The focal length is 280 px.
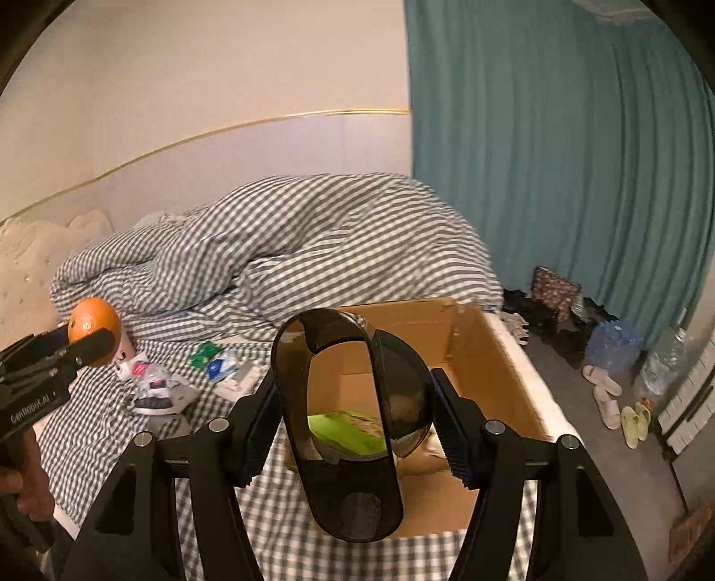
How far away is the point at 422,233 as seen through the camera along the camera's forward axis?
0.570 m

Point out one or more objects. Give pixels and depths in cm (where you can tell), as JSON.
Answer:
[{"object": "cardboard box", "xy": [505, 353], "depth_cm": 30.4}, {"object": "orange", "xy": [94, 314]}]

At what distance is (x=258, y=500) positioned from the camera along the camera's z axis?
289mm

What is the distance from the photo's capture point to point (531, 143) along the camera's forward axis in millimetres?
1164

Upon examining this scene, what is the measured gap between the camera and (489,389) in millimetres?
329

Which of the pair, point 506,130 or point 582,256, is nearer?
point 506,130

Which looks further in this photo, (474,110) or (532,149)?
(532,149)

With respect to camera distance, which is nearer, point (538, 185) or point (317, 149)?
point (317, 149)

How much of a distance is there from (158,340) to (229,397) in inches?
13.04

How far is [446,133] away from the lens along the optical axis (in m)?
1.173

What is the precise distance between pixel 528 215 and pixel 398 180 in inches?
49.37

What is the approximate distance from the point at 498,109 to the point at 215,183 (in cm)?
157.1

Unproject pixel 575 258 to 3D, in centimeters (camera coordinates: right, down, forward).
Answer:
(157.7, -29.7, 152.2)

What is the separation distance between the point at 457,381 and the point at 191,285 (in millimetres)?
580

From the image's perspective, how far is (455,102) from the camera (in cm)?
107.5

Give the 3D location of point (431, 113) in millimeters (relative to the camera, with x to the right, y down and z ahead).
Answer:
(369, -932, 1118)

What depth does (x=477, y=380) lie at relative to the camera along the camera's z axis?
36.6 centimetres

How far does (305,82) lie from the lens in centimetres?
99.5
